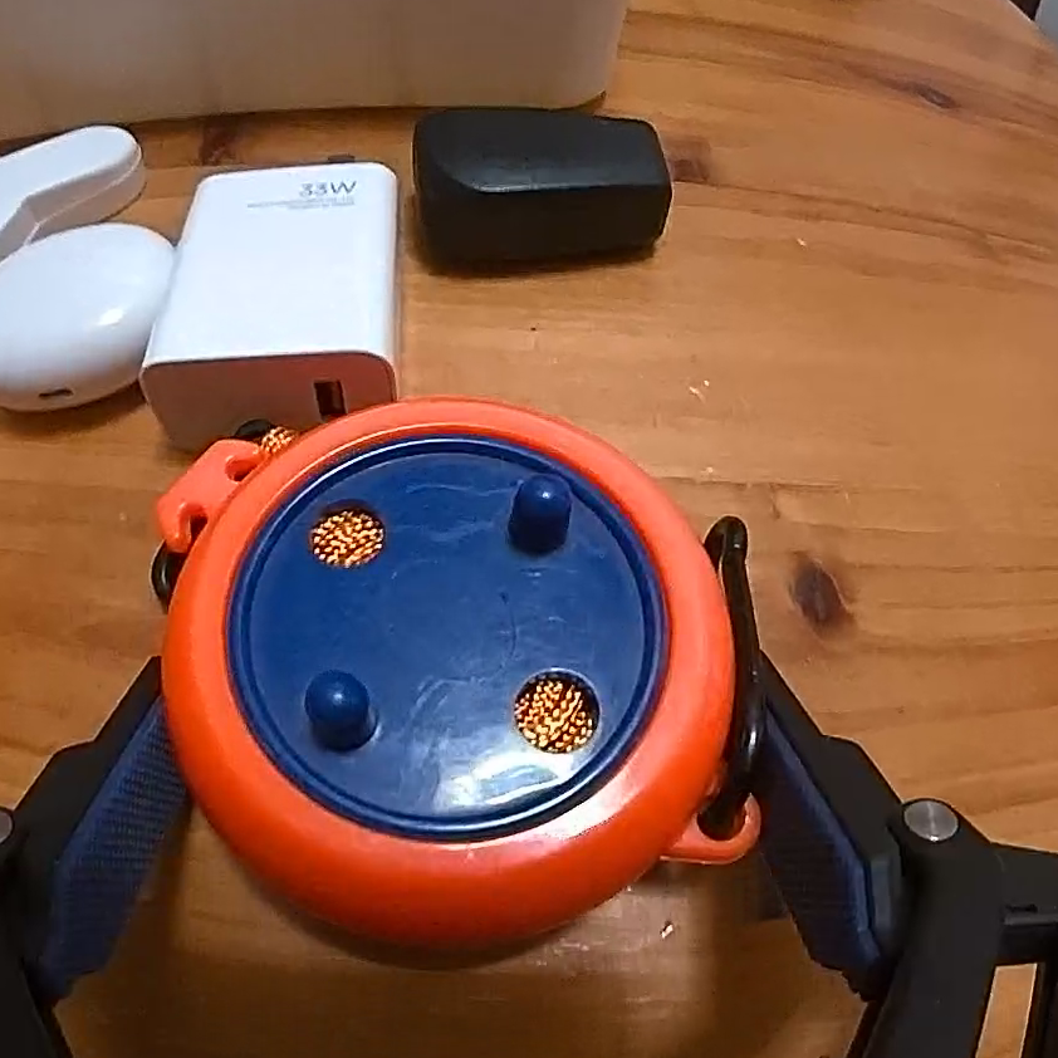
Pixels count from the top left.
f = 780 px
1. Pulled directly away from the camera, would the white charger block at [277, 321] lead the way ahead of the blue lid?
yes
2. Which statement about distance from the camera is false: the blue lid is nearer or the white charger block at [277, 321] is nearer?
the white charger block is nearer
